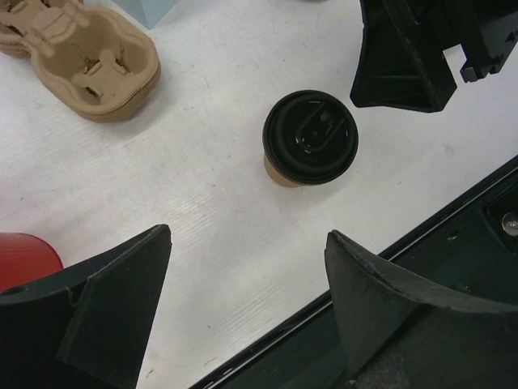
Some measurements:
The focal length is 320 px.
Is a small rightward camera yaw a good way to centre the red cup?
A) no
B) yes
A
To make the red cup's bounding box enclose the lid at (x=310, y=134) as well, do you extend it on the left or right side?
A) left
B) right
B
